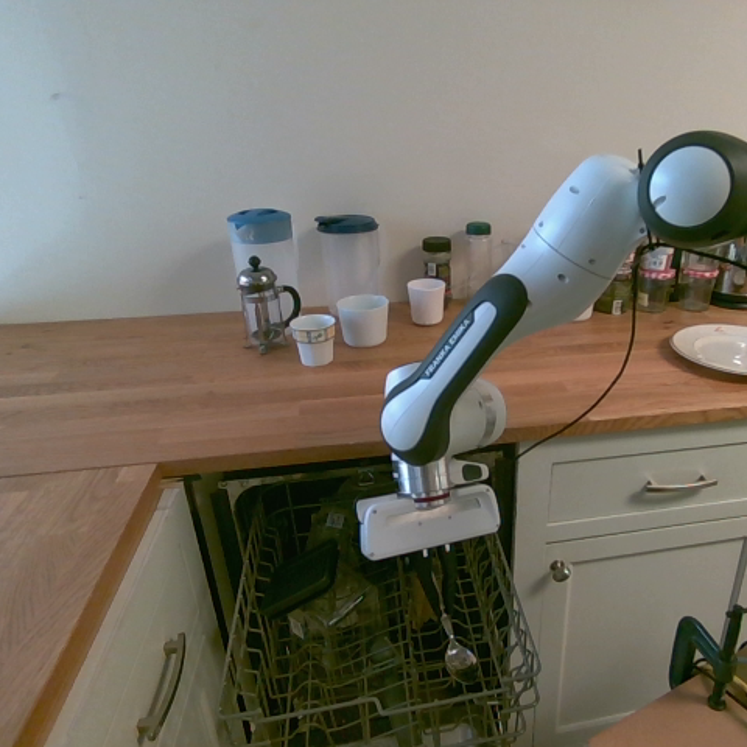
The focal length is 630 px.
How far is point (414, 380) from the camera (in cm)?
72.8
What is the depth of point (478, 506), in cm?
88.9
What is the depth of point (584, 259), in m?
0.666
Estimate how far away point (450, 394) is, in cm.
70.3
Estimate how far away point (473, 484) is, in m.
0.880
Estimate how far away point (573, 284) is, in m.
0.677
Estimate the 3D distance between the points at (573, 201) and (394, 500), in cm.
44.9
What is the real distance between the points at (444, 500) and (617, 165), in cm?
48.0
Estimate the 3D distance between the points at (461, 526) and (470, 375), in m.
0.279
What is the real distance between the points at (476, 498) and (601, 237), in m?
0.418
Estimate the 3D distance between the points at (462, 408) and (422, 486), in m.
0.148
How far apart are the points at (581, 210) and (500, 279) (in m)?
0.110
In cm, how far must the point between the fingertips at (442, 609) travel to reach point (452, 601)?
1.9
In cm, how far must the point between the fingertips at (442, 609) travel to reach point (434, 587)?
3.9
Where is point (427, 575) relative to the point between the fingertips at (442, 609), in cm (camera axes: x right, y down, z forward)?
-2.1, -5.3, -1.5
